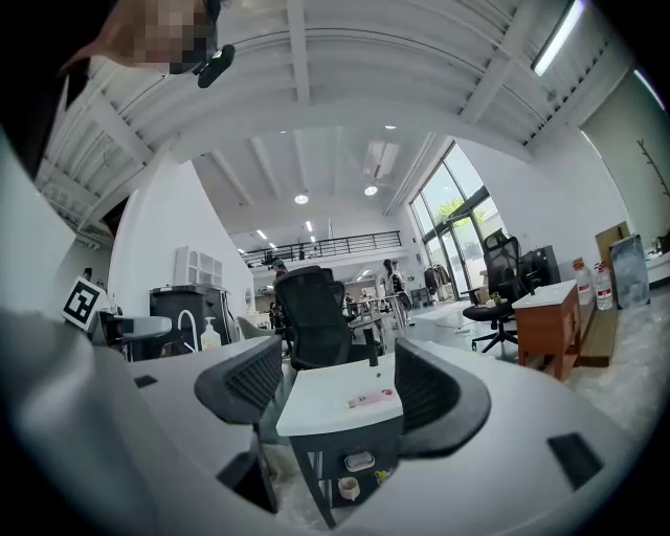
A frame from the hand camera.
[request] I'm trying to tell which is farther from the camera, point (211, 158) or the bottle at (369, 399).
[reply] point (211, 158)
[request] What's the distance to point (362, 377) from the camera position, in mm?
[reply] 541 millimetres
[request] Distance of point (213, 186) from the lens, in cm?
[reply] 509.2 centimetres
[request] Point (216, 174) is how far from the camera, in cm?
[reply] 471.3 centimetres
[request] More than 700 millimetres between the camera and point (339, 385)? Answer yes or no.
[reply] no
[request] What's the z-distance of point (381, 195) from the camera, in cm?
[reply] 682.9 centimetres
